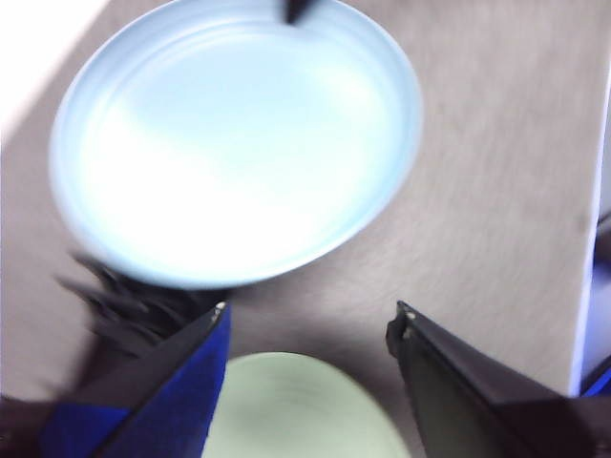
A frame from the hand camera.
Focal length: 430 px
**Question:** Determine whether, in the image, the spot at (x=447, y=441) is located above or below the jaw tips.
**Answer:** In the image, the spot at (x=447, y=441) is below the jaw tips.

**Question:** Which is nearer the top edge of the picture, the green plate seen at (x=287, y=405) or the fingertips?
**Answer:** The fingertips are closer to the top edge than the green plate seen at (x=287, y=405).

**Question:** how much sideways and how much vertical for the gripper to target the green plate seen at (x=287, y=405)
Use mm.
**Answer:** Correction is 18 millimeters to the left and 156 millimeters down.

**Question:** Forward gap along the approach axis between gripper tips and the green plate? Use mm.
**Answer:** 133 millimeters or so.

